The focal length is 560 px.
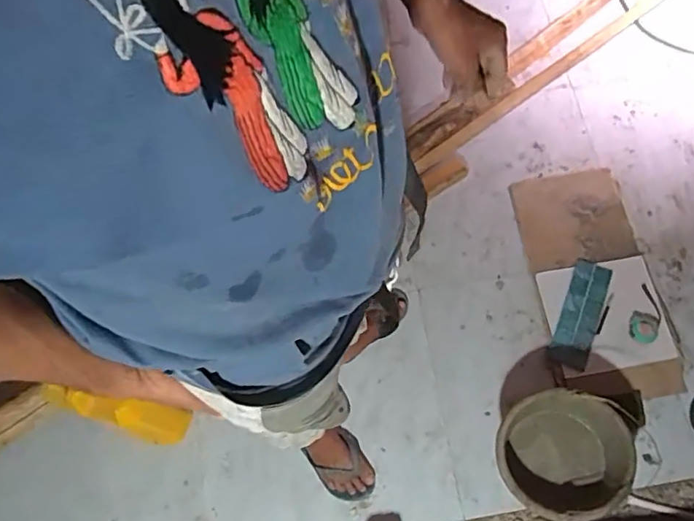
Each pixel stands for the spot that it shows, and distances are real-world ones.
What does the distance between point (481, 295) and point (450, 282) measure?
0.299 ft

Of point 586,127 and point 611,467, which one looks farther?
point 586,127

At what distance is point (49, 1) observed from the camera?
0.175m

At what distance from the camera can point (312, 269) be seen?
1.260ft

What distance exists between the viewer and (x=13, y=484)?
55.01 inches

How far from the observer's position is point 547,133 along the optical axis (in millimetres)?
1732

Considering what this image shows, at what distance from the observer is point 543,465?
1.200 metres

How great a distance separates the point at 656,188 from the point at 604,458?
878mm

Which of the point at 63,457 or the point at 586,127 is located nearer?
the point at 63,457

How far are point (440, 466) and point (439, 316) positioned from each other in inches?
15.17

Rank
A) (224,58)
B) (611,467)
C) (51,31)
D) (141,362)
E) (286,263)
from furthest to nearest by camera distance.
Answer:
(611,467) → (141,362) → (286,263) → (224,58) → (51,31)

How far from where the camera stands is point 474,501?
49.24 inches

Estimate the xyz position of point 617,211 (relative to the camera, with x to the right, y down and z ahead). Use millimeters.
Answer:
(796, -138, 1591)

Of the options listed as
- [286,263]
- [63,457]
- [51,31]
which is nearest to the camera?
[51,31]

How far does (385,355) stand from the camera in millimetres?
1404

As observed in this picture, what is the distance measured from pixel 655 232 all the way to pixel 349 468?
108.6 centimetres

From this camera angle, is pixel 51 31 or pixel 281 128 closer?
pixel 51 31

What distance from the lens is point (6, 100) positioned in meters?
0.184

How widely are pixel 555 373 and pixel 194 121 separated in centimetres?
133.9

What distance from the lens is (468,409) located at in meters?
1.344

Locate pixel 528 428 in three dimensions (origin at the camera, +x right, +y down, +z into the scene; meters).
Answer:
(0.435, 0.402, 1.250)

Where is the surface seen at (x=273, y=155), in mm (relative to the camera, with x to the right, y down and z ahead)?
(-34, -49, 292)

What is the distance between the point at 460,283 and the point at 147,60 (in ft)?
4.443
